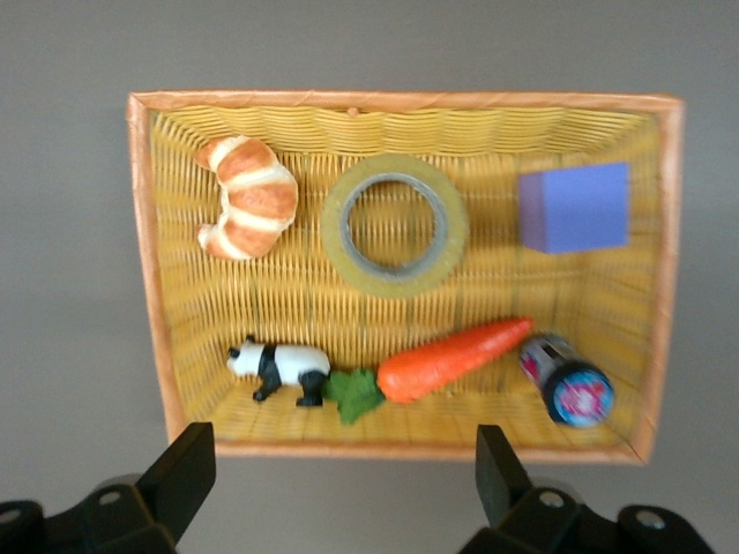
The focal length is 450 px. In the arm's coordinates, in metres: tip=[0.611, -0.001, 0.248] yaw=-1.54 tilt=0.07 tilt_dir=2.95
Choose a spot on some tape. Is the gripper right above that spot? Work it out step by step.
Tape: pixel (409, 279)
Spot straight below the gripper: (365, 310)
Error right in the picture ≈ 0.036 m
Error up in the picture ≈ 0.035 m
Picture right, in the arm's axes = (cos(yaw), sin(yaw)) = (cos(-1.54), sin(-1.54)) = (0.031, -1.000)
Picture up, in the arm's axes = (-sin(yaw), cos(yaw)) = (1.000, 0.031)
Move = error right × picture right + error up × picture up = 0.036 × (0.031, -1.000) + 0.035 × (1.000, 0.031) = (0.036, -0.035) m
New position = tip + move = (0.611, -0.001) + (0.036, -0.035) = (0.647, -0.036) m
Length of the move = √(0.036² + (-0.035)²) = 0.050 m
Lined up (within 0.02 m)? 0.050 ≥ 0.02, so no
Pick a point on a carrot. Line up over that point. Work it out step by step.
Carrot: pixel (422, 369)
Spot straight below the gripper: (365, 310)
Error right in the picture ≈ 0.048 m
Error up in the picture ≈ -0.044 m
Picture right, in the arm's axes = (cos(yaw), sin(yaw)) = (cos(-1.54), sin(-1.54)) = (0.031, -1.000)
Picture up, in the arm's axes = (-sin(yaw), cos(yaw)) = (1.000, 0.031)
Move = error right × picture right + error up × picture up = 0.048 × (0.031, -1.000) + (-0.044) × (1.000, 0.031) = (-0.043, -0.049) m
New position = tip + move = (0.611, -0.001) + (-0.043, -0.049) = (0.568, -0.050) m
Length of the move = √((-0.043)² + (-0.049)²) = 0.065 m
Lined up before the move (within 0.02 m)? 0.065 ≥ 0.02, so no
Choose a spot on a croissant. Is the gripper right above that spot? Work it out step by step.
Croissant: pixel (258, 185)
Spot straight below the gripper: (365, 310)
Error right in the picture ≈ -0.078 m
Error up in the picture ≈ 0.109 m
Picture right, in the arm's axes = (cos(yaw), sin(yaw)) = (cos(-1.54), sin(-1.54)) = (0.031, -1.000)
Picture up, in the arm's axes = (-sin(yaw), cos(yaw)) = (1.000, 0.031)
Move = error right × picture right + error up × picture up = -0.078 × (0.031, -1.000) + 0.109 × (1.000, 0.031) = (0.107, 0.081) m
New position = tip + move = (0.611, -0.001) + (0.107, 0.081) = (0.718, 0.080) m
Length of the move = √(0.107² + 0.081²) = 0.134 m
Lined up (within 0.02 m)? 0.134 ≥ 0.02, so no
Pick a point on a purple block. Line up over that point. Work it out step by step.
Purple block: pixel (573, 210)
Spot straight below the gripper: (365, 310)
Error right in the picture ≈ 0.153 m
Error up in the picture ≈ 0.086 m
Picture right, in the arm's axes = (cos(yaw), sin(yaw)) = (cos(-1.54), sin(-1.54)) = (0.031, -1.000)
Picture up, in the arm's axes = (-sin(yaw), cos(yaw)) = (1.000, 0.031)
Move = error right × picture right + error up × picture up = 0.153 × (0.031, -1.000) + 0.086 × (1.000, 0.031) = (0.091, -0.150) m
New position = tip + move = (0.611, -0.001) + (0.091, -0.150) = (0.702, -0.151) m
Length of the move = √(0.091² + (-0.150)²) = 0.175 m
Lined up before the move (within 0.02 m)? 0.175 ≥ 0.02, so no
